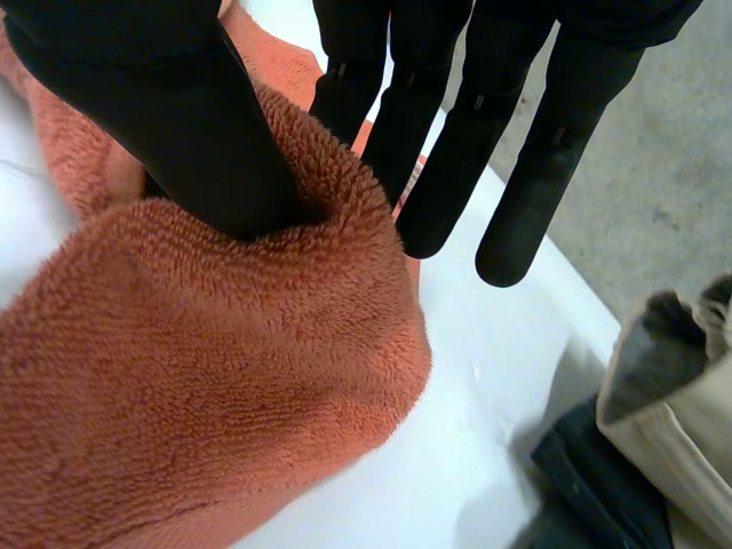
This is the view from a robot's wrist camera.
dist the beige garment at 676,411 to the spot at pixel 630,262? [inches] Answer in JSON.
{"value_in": 17.2}
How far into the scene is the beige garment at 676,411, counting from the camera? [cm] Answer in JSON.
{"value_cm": 14.9}
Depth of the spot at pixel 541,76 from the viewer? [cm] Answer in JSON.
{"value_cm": 50.4}
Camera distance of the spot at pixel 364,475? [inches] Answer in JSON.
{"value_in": 6.4}
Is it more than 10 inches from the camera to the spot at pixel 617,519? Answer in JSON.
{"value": false}
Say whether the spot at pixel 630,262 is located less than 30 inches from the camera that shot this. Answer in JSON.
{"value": true}
